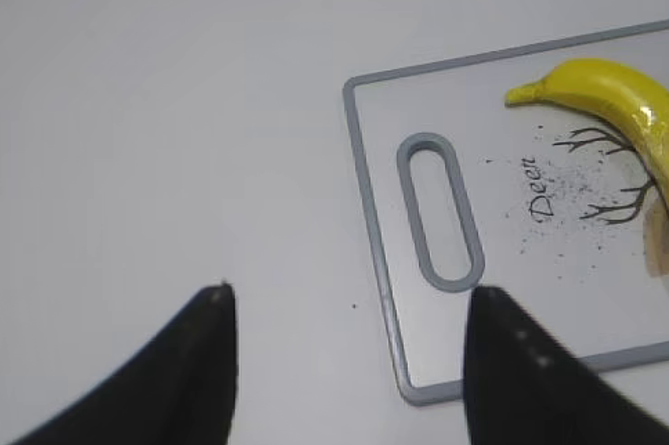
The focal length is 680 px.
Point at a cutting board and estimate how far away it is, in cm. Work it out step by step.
Location: (531, 201)
Edge pixels: (557, 40), (616, 366)
Span in the image = sqrt((616 - 557)^2 + (366 - 40)^2) = 331 px
Actual span: about 22.5 cm
Depth = focal length * actual span / span in the image = 680 * 22.5 / 331 = 46.2 cm
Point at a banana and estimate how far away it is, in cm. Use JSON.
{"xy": [604, 87], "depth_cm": 43.4}
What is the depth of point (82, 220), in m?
0.465
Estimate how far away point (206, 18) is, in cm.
53.9
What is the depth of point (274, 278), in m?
0.432
